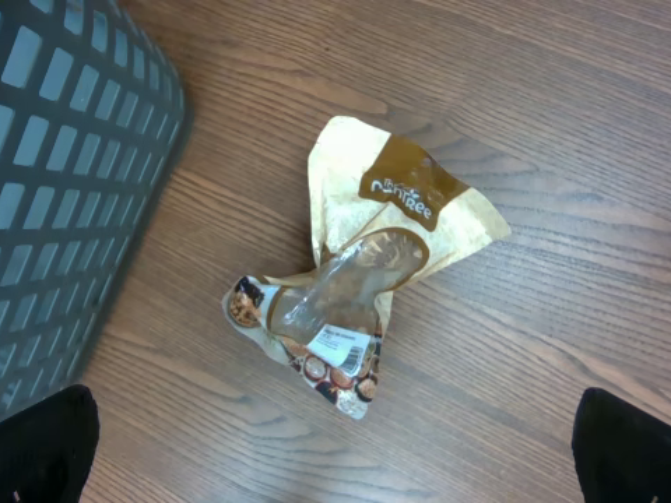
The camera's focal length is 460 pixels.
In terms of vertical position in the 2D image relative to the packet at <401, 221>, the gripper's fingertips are further down.
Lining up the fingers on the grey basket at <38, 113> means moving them 154 millimeters left and 34 millimeters up.
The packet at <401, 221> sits 244 millimeters from the gripper's fingertips.
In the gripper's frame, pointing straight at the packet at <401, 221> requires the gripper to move down.
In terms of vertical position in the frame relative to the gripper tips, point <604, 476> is further down.
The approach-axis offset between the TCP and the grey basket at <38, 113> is 174 millimeters.
